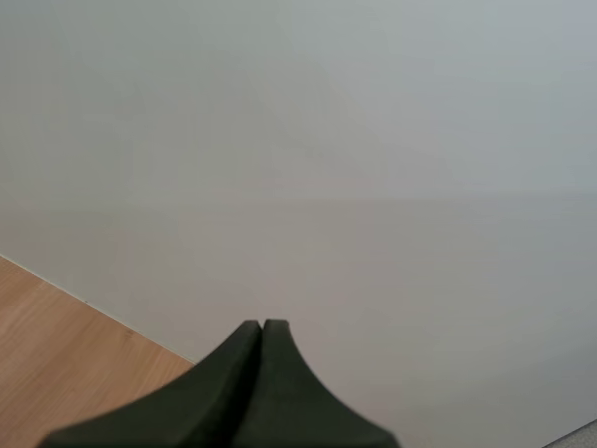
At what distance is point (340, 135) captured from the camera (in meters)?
0.34

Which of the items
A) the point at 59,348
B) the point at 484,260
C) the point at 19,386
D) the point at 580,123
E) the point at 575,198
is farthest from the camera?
the point at 59,348

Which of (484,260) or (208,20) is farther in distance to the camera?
(484,260)

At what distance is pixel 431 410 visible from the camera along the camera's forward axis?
0.49 metres

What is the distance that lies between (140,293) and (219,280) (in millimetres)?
120

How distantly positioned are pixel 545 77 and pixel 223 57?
0.25m

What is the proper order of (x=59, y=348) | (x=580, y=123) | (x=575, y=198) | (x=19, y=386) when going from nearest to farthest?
1. (x=580, y=123)
2. (x=575, y=198)
3. (x=19, y=386)
4. (x=59, y=348)

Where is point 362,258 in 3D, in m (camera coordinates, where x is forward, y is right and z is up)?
(0.398, 0.066, -0.036)

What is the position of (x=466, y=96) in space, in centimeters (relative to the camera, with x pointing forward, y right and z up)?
(30.2, 13.2, 10.1)

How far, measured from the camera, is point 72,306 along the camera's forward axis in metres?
0.52

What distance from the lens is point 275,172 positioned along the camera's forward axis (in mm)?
371

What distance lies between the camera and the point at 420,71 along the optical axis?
0.30m

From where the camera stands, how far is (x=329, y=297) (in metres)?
0.43

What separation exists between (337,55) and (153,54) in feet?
0.53

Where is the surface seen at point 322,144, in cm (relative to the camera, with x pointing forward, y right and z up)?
(34.7, 2.1, 7.1)

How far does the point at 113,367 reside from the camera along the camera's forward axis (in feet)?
1.61

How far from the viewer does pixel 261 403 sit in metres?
0.07

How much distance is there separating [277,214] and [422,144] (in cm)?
15.4

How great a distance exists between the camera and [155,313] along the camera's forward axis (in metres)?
0.51

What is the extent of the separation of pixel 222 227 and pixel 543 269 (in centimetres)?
32.2

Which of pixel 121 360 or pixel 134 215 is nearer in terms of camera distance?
pixel 134 215

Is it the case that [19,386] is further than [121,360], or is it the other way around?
[121,360]

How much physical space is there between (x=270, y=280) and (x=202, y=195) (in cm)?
12.1
